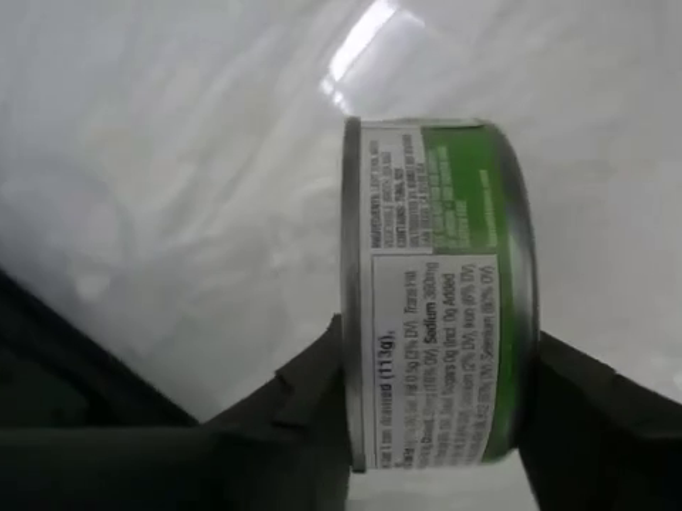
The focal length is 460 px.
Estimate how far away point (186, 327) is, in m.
0.182
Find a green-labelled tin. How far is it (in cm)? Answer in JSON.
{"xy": [439, 257], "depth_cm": 7.8}
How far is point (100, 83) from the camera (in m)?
0.162
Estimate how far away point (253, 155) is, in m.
0.163
